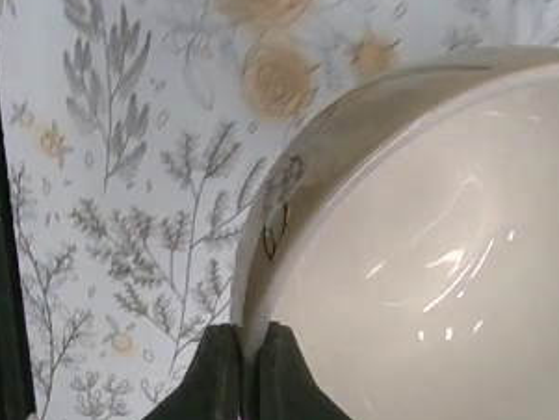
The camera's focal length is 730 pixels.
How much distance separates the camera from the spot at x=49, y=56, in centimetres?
29.3 cm.
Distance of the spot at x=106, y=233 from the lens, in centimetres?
31.6 cm.
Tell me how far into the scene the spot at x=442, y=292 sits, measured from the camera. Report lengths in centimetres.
19.3 cm.
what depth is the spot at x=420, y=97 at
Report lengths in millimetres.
132 mm.
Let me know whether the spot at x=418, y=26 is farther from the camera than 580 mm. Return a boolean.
False
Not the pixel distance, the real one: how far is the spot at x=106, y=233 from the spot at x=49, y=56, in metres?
0.077 m.
